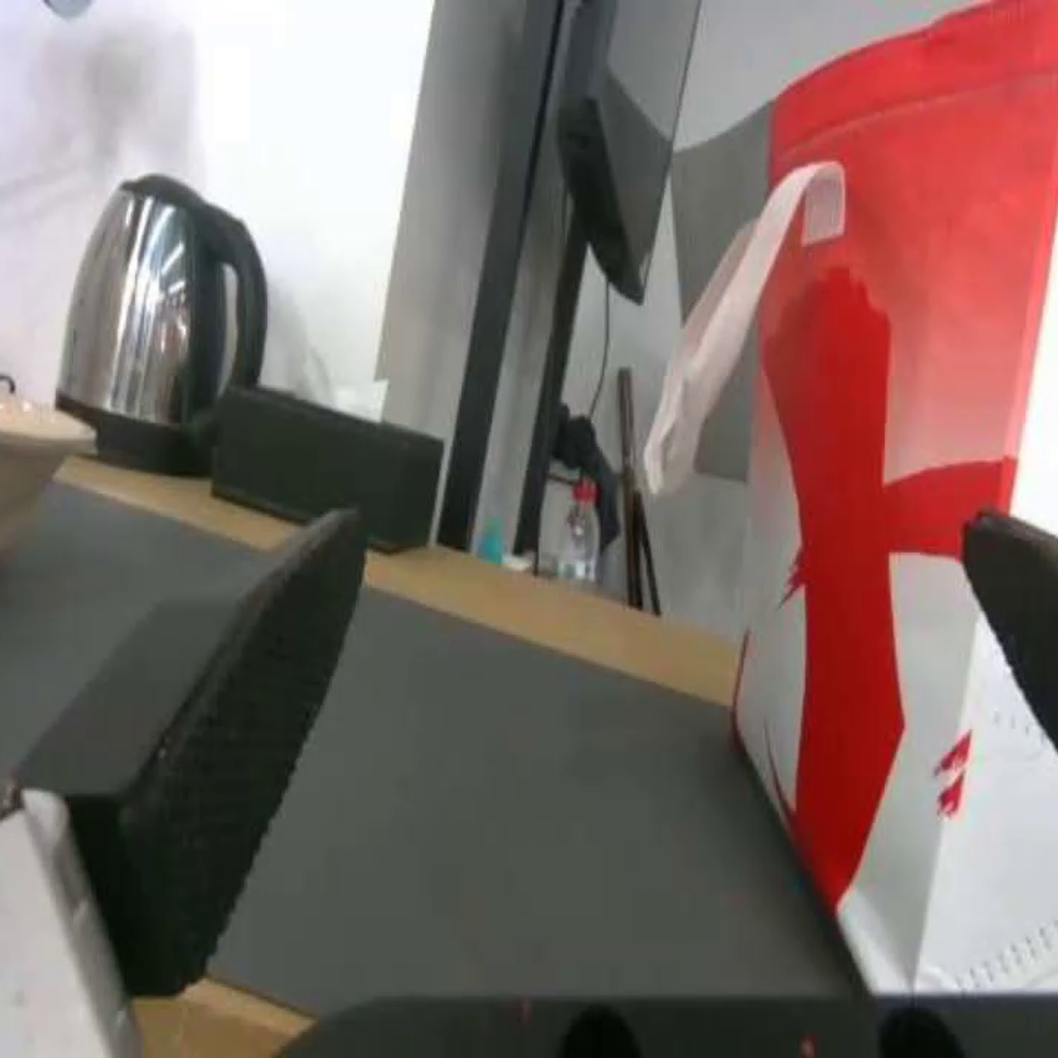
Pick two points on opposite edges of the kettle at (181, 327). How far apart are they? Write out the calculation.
Real size ≈ 20.1 cm
Endpoints: (71, 306), (263, 344)
Size in pixels = √((263 − 71)² + (344 − 306)²) = 196 px
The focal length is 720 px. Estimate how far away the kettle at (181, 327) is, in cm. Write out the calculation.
Depth = focal length × real size ÷ size in pixels = 720 × 20.1 ÷ 196 = 73.8 cm
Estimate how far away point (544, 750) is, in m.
0.441
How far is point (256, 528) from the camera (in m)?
0.704
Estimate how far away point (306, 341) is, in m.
0.884
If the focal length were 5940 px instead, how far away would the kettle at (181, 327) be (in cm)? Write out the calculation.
Depth = focal length × real size ÷ size in pixels = 5940 × 20.1 ÷ 196 = 609.2 cm
